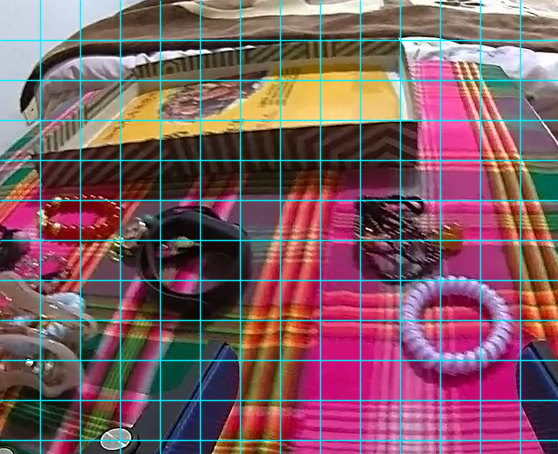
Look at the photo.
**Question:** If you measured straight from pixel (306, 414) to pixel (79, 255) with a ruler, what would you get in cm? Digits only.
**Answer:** 18.9

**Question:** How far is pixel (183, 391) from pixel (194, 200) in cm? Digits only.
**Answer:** 21.8

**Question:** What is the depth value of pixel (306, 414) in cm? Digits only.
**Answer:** 16.0

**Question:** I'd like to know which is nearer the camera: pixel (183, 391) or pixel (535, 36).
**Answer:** pixel (183, 391)

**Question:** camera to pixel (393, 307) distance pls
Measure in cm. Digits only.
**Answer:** 19.6

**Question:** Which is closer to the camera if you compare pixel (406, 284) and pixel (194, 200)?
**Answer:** pixel (406, 284)

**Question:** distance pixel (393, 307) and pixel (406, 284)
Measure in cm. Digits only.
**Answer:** 1.6

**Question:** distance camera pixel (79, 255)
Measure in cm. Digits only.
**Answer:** 27.3

